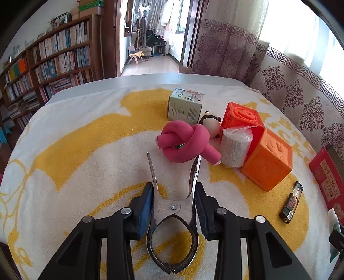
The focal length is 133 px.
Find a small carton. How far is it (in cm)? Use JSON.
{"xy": [185, 105], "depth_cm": 18.8}
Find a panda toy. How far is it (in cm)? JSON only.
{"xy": [212, 125], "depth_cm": 18.6}
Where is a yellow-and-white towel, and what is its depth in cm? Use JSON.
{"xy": [75, 150], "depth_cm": 15.3}
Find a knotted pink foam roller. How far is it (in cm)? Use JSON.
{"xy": [187, 144], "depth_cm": 12.7}
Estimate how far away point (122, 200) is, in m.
0.121
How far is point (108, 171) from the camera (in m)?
0.141
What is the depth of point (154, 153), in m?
0.167
